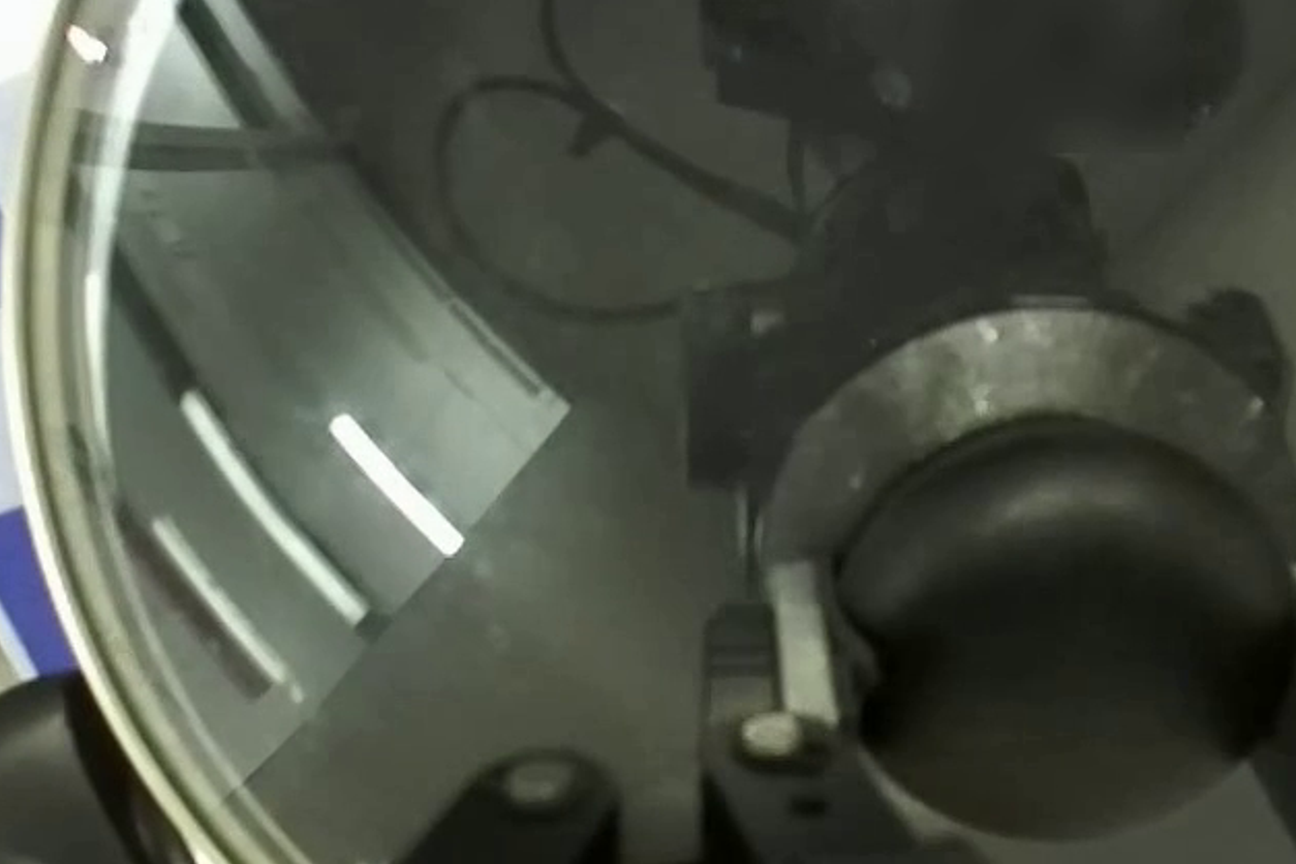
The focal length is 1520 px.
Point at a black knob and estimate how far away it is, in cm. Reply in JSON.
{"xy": [1069, 612], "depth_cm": 15.0}
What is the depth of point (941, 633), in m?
0.152
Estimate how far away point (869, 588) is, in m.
0.155
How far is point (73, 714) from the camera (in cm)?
23.1
